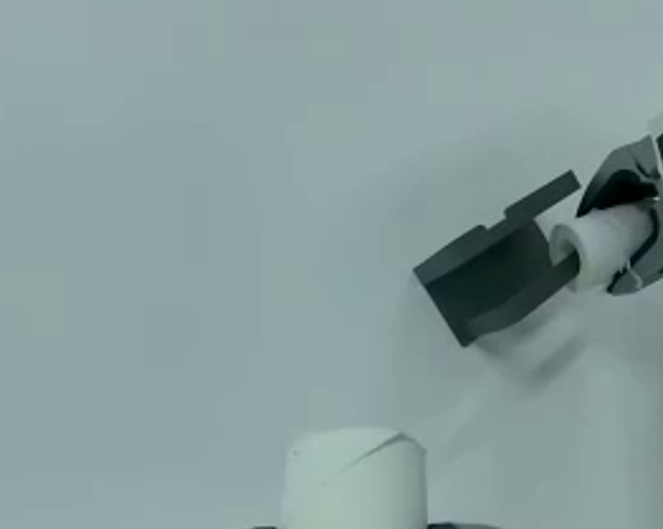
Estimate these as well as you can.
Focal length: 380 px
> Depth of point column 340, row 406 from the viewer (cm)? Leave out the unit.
34.9
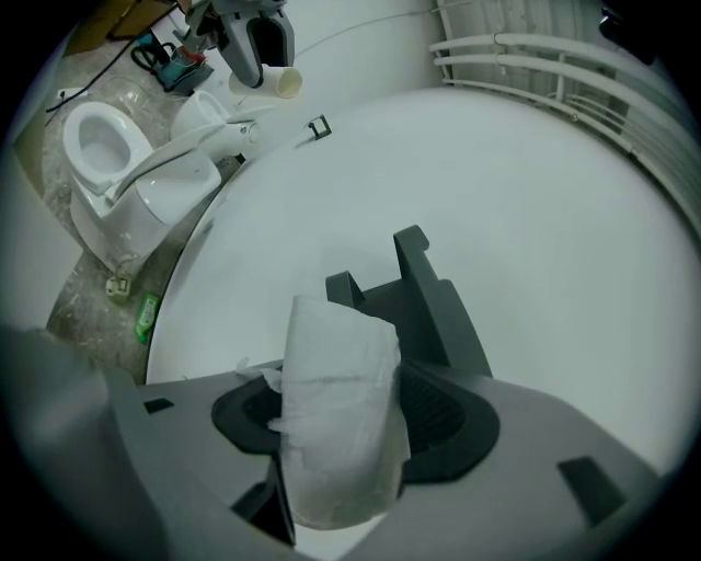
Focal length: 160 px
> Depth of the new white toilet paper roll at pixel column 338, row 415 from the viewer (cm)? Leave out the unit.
6.1
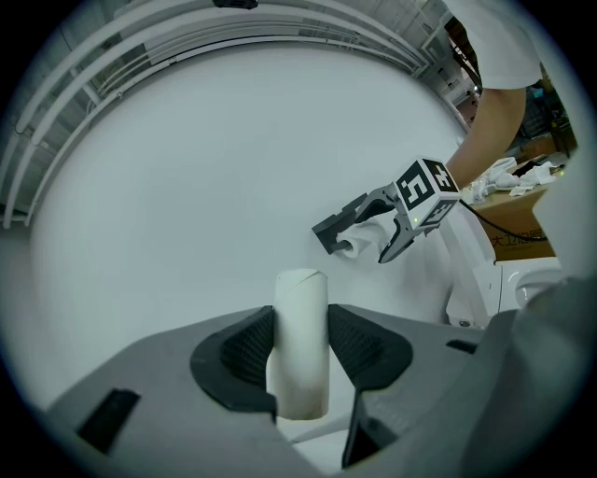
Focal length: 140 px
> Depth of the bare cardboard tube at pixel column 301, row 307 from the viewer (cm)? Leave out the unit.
9.4
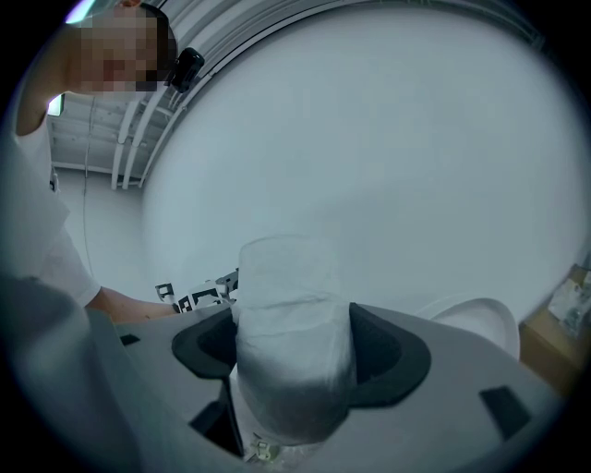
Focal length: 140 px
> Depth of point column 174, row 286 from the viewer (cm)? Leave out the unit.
80.5
